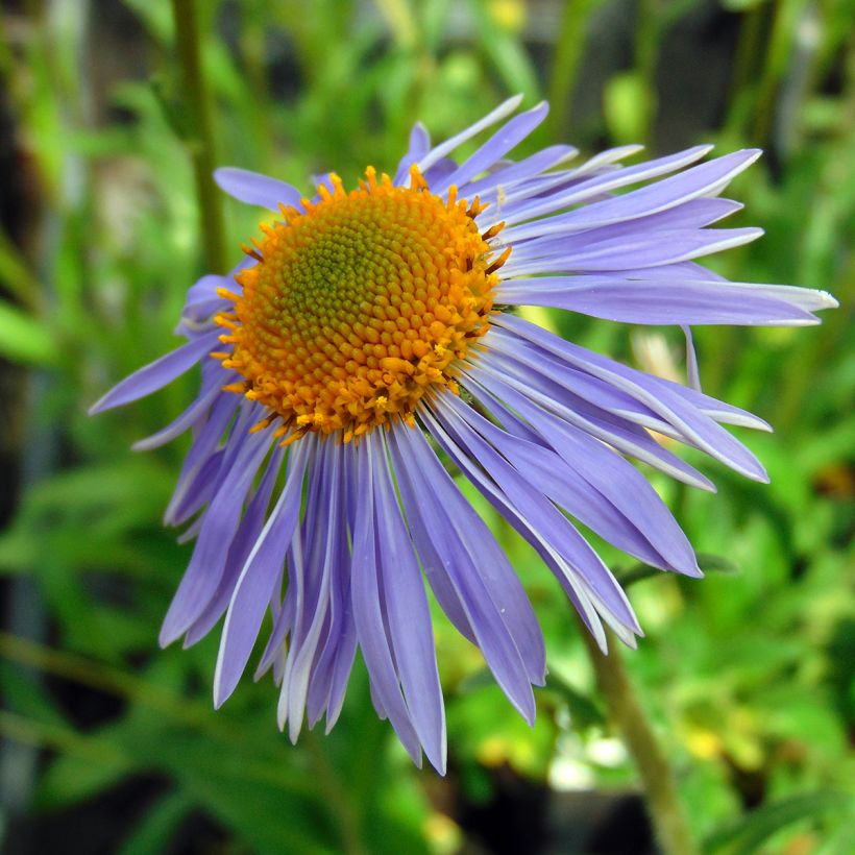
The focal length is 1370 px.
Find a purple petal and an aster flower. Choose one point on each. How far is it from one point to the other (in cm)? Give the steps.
Purple petal: at (408, 614), depth ≈ 7.4 cm
Aster flower: at (458, 384), depth ≈ 8.2 cm
Offset in the image plane ≈ 1.3 cm
Depth offset = 8.2 − 7.4 = 0.8 cm
Total distance = √(offset in the image plane² + depth offset²) = √(1.3² + 0.8²) = 1.5 cm
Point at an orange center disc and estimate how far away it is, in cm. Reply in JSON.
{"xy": [360, 304], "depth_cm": 8.2}
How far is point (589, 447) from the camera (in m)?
0.075
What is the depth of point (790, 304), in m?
0.072
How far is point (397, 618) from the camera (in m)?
0.074
